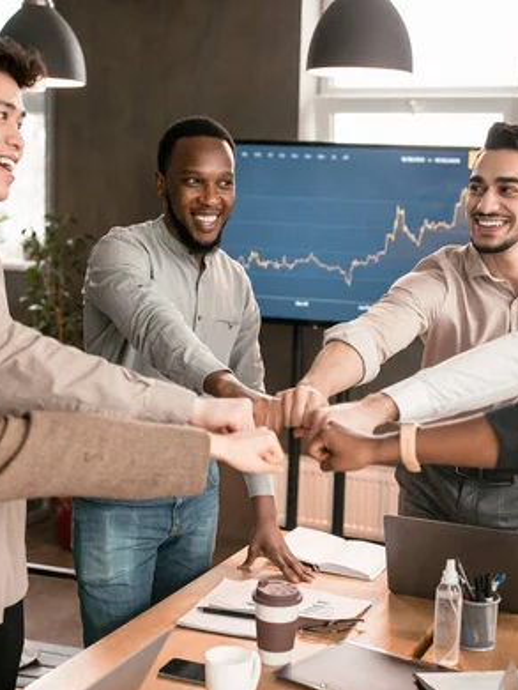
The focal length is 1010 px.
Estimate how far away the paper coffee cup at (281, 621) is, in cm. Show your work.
Edge pixels: (277, 578), (277, 666)
Actual span across the view: about 16.0 cm
Apparent span = 666 - 578 = 88 px
Depth = focal length * actual span / apparent span = 1010 * 16.0 / 88 = 183.6 cm
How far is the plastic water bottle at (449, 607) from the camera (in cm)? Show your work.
Edge pixels: (450, 558), (445, 666)
Actual span across the view: about 19.9 cm
Apparent span = sqrt((450 - 445)^2 + (666 - 558)^2) = 108 px
Depth = focal length * actual span / apparent span = 1010 * 19.9 / 108 = 186.1 cm
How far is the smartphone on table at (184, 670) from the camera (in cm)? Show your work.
Edge pixels: (158, 670), (205, 680)
Actual span across the view: about 8.6 cm
Apparent span = sqrt((205 - 158)^2 + (680 - 670)^2) = 48 px
Depth = focal length * actual span / apparent span = 1010 * 8.6 / 48 = 181.0 cm
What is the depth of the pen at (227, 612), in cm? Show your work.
Edge pixels: (198, 609), (255, 615)
Actual span across the view: about 11.8 cm
Apparent span = sqrt((255 - 198)^2 + (615 - 609)^2) = 57 px
Depth = focal length * actual span / apparent span = 1010 * 11.8 / 57 = 209.1 cm
